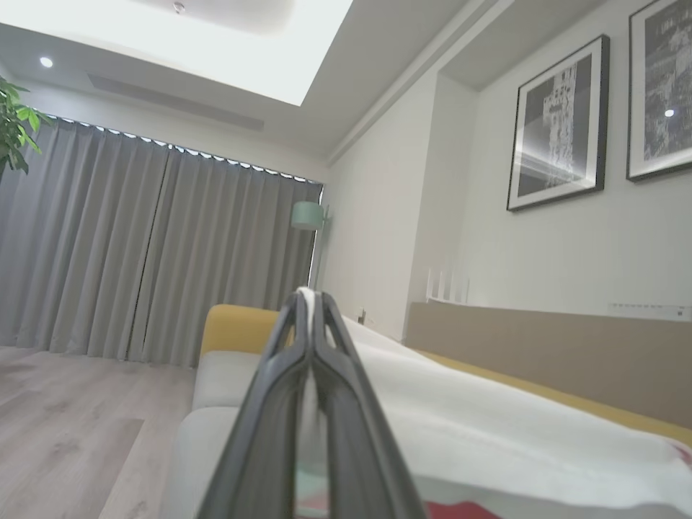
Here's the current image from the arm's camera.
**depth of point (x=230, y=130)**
Roughly 342.3 centimetres.

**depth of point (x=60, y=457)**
Roughly 123.0 centimetres.

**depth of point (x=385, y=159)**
Roughly 244.1 centimetres.

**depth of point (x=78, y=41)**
Roughly 233.5 centimetres.

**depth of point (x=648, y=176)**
Roughly 118.2 centimetres.

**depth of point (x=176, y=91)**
Roughly 287.0 centimetres.

